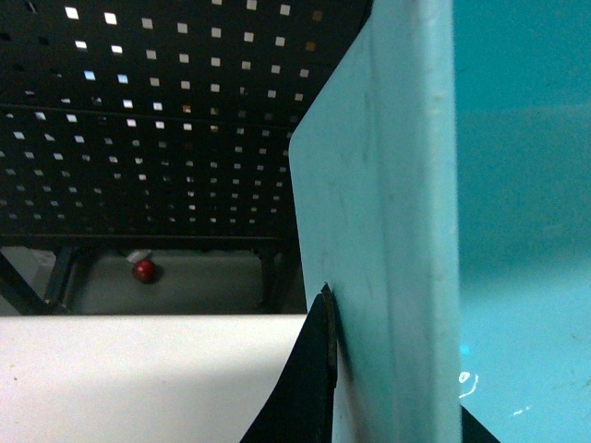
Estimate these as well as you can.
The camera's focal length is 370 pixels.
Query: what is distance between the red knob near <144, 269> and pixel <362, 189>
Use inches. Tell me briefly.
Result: Roughly 64.2 inches.
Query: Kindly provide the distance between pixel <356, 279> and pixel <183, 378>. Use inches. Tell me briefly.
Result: Somewhere around 11.6 inches.
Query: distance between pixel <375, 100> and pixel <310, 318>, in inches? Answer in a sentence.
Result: I'd say 2.0 inches.
